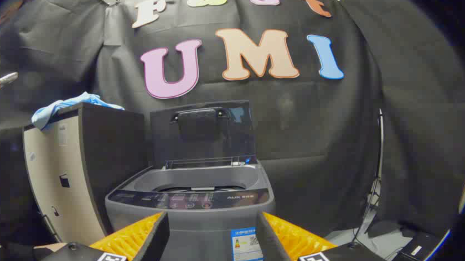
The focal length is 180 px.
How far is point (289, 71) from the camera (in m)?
0.675
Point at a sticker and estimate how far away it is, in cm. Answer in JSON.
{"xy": [244, 240], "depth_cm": 26.7}
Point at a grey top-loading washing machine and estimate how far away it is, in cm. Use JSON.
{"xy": [215, 175], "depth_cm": 47.2}
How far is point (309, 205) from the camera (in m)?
0.746
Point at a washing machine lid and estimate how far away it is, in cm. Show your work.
Position in the image: (202, 132)
Edges: (151, 136), (253, 131)
Apparent size = √((253 − 151)² + (136 − 131)²) = 102 px
True size ≈ 35.2 cm
Distance = focal length × true size / apparent size = 180 × 35.2 / 102 = 62.1 cm
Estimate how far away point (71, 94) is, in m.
0.580
